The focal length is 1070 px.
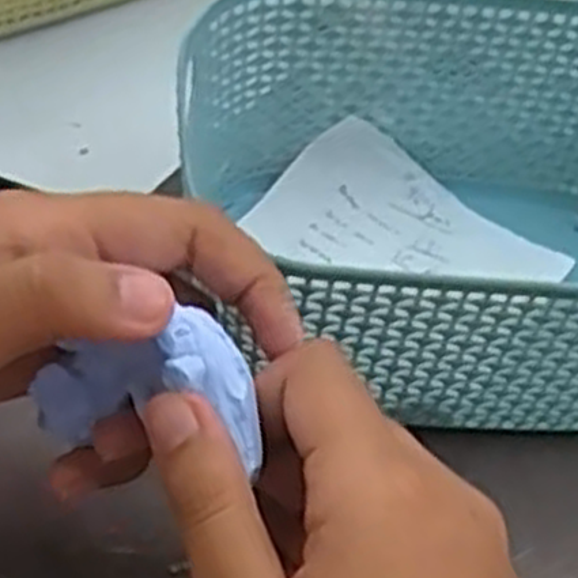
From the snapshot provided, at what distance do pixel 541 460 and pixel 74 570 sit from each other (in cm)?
14.5

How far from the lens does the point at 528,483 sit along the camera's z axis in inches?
12.73

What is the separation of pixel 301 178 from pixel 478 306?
4.82 inches

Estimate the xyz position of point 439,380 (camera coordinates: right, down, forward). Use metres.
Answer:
(0.042, 0.026, 0.300)

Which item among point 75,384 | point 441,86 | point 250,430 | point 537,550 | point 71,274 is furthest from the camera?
point 441,86

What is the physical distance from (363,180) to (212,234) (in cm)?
13.9

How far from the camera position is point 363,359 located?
0.29 meters

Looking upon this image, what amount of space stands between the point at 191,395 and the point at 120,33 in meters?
0.27

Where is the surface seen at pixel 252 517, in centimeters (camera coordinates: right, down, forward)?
(-0.7, 4.6, 21.4)

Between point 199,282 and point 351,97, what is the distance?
0.436ft

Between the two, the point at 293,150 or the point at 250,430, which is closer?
the point at 250,430

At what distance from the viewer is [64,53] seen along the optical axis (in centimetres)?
44.6

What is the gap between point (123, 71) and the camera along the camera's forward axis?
0.47 metres

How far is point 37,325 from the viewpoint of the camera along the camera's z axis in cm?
21.0

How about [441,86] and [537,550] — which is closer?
[537,550]

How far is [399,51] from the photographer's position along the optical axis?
0.35m

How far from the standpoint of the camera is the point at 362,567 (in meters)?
0.20

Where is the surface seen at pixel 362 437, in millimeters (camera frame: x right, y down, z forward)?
(15, 30, 214)

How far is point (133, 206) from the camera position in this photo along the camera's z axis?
0.24m

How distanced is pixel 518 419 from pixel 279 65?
13.6 cm

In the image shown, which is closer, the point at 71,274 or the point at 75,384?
the point at 71,274

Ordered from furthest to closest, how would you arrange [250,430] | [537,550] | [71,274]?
[537,550], [250,430], [71,274]

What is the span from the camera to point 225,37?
331mm
